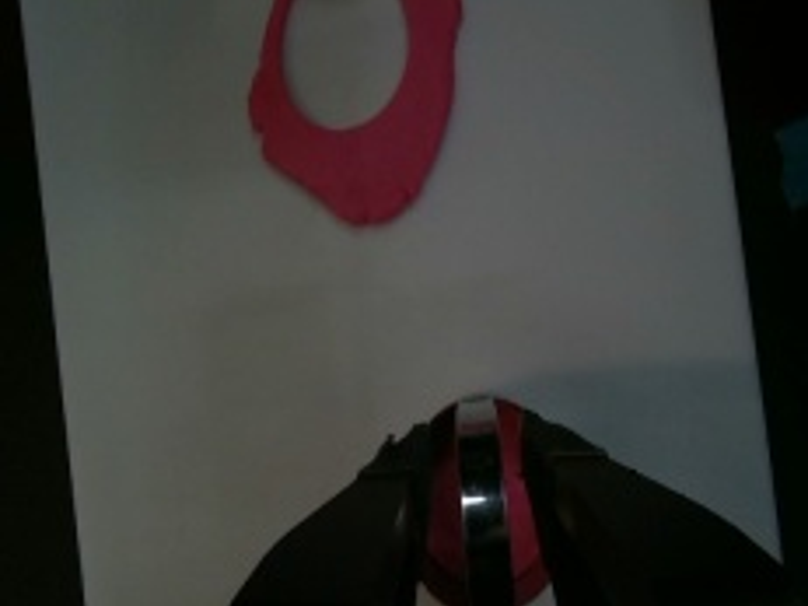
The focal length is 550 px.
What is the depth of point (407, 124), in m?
0.19
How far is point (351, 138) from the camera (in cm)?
18.6
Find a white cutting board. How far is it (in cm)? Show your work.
Pixel: (232, 352)
Edges: (60, 367), (742, 295)
Apparent size = √((742 - 60)² + (367 - 295)²) = 686 px
Physical size ≈ 23.7 cm
Depth = focal length × physical size / apparent size = 550 × 23.7 / 686 = 19.0 cm
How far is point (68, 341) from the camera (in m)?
0.19
